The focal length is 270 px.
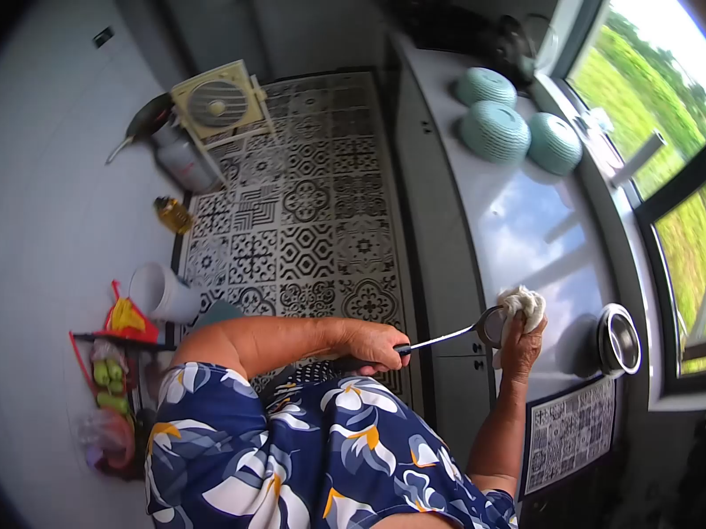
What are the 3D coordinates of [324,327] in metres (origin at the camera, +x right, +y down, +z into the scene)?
(-0.038, 0.084, 0.356)

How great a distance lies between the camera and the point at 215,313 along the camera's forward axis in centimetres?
141.8

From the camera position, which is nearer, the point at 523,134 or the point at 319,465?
the point at 319,465

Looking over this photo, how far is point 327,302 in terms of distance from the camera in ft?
4.732

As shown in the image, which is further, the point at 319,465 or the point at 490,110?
the point at 490,110

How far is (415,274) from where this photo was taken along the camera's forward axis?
1.444 metres

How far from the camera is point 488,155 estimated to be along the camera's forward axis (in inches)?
29.23

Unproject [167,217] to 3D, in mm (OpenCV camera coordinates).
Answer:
(-1204, -312, 1454)

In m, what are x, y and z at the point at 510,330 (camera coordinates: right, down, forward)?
(0.267, 0.110, 0.396)

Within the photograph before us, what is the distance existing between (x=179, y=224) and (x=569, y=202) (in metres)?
2.142

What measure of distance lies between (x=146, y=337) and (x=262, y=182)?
1217 millimetres

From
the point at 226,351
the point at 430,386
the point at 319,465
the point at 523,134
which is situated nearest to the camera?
the point at 319,465

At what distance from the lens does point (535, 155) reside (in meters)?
0.732

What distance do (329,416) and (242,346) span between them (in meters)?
0.138

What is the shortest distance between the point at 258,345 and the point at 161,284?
1130 millimetres

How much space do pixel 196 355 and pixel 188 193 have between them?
196.3 cm

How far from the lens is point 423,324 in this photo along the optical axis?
52.82 inches

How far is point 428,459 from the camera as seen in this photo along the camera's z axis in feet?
0.711

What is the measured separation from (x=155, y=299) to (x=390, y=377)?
4.117 feet

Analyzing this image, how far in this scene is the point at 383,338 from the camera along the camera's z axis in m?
0.371

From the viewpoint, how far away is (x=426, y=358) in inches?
49.62

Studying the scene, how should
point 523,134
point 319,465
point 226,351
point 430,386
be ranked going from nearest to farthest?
point 319,465, point 226,351, point 523,134, point 430,386
